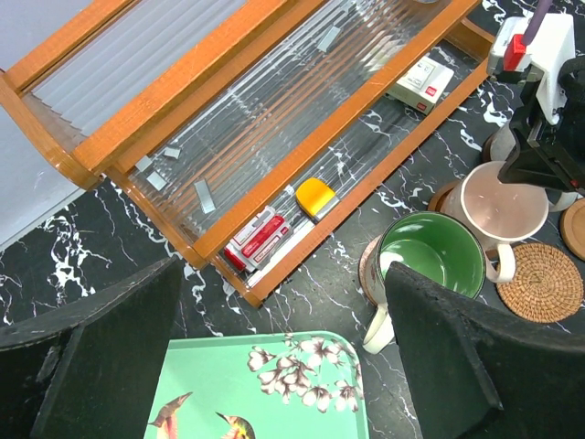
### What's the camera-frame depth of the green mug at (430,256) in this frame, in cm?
I'd say 43.1 centimetres.

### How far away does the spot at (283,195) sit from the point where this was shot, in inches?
The depth is 19.7 inches.

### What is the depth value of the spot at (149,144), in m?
Roughly 0.360 metres.

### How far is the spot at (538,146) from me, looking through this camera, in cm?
I'd estimate 28.7 centimetres.

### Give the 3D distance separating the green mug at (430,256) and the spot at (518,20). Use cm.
Estimated: 25.3 centimetres.

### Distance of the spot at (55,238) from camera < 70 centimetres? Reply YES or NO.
YES

